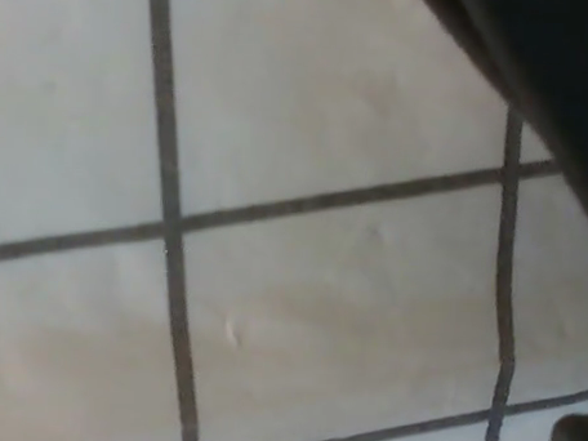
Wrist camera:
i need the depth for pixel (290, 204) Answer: Pixel (290, 204) sits about 15.3 cm away.
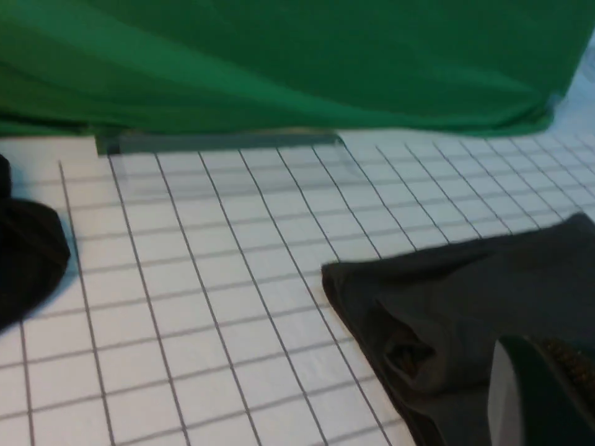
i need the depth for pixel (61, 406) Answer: Pixel (61, 406) sits about 38.7 cm away.
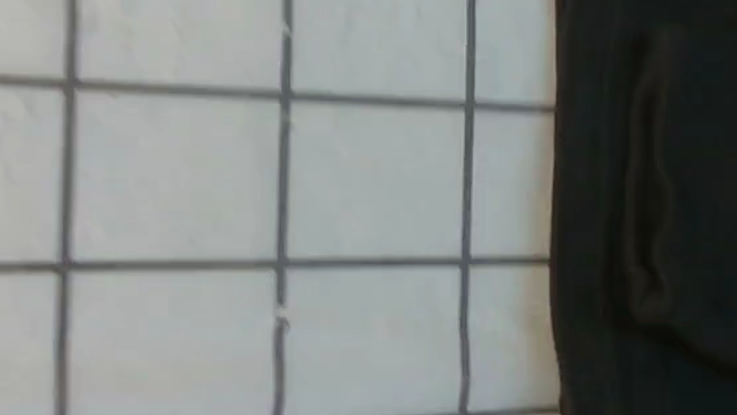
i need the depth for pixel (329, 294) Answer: Pixel (329, 294) sits about 28.1 cm away.
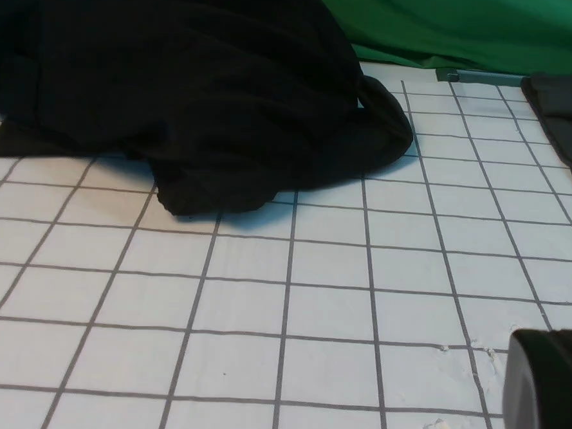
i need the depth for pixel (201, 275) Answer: Pixel (201, 275) sits about 32.4 cm away.
